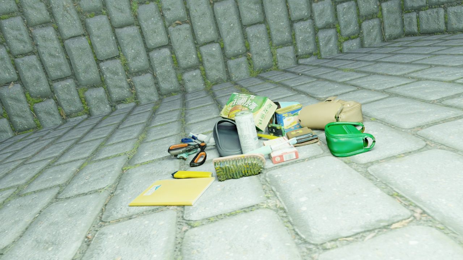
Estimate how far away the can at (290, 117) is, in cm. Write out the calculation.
Edges: (288, 105), (288, 131)
Actual size parallel to the image plane ≈ 9.6 cm
Apparent size = 131 − 105 = 26 px
Focal length ≈ 330 px
Distance = focal length × actual size / apparent size = 330 × 9.6 / 26 = 121.8 cm
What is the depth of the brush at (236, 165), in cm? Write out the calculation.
Edges: (214, 169), (265, 161)
Actual size parallel to the image plane ≈ 14.4 cm
Apparent size = √((265 − 214)² + (169 − 161)²) = 52 px
Distance = focal length × actual size / apparent size = 330 × 14.4 / 52 = 91.4 cm
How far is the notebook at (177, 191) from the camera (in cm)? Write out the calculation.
Edges: (128, 205), (214, 178)
Actual size parallel to the image plane ≈ 25.2 cm
Apparent size = √((214 − 128)² + (205 − 178)²) = 90 px
Distance = focal length × actual size / apparent size = 330 × 25.2 / 90 = 92.4 cm
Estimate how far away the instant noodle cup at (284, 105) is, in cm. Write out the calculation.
Edges: (270, 123), (294, 101)
Actual size parallel to the image plane ≈ 12.8 cm
Apparent size = √((294 − 270)² + (123 − 101)²) = 33 px
Distance = focal length × actual size / apparent size = 330 × 12.8 / 33 = 128.0 cm
